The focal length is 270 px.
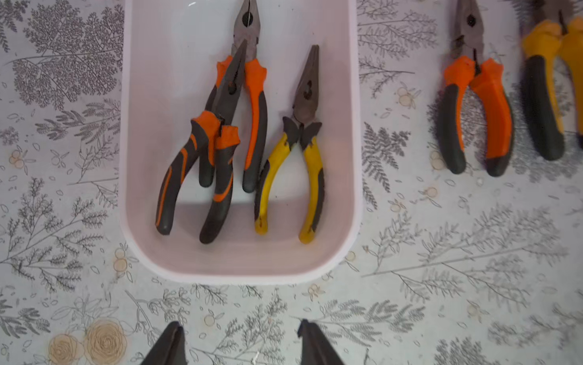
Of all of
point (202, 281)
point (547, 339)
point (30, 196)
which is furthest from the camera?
point (547, 339)

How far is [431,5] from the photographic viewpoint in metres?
0.259

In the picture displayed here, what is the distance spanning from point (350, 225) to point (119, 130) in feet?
0.702

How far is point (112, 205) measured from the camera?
0.724ft

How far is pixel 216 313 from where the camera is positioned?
0.224 metres

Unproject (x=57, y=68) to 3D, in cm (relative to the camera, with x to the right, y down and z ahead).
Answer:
(-22.4, -10.3, 22.2)

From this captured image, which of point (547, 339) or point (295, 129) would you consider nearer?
point (295, 129)

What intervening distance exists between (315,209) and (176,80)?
0.542 feet

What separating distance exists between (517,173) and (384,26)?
162 mm

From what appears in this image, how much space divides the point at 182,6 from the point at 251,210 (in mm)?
181

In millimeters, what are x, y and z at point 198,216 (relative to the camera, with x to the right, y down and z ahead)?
(-83, 28, 226)

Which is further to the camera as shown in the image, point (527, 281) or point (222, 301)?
point (527, 281)

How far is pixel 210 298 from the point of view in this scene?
0.737 feet

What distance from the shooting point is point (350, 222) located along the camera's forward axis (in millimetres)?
181

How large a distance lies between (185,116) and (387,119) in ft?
0.591

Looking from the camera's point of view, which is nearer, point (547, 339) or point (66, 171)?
point (66, 171)

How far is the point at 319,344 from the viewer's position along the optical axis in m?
0.081

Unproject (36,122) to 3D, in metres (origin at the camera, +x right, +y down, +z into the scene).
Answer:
(-0.241, -0.053, 0.217)

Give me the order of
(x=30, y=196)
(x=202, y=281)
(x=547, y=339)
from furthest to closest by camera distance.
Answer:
1. (x=547, y=339)
2. (x=30, y=196)
3. (x=202, y=281)

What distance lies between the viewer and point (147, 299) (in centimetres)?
21.8

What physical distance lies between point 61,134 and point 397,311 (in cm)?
33.4

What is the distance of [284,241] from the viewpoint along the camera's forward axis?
22.9 centimetres

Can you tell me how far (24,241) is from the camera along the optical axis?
20.9 cm
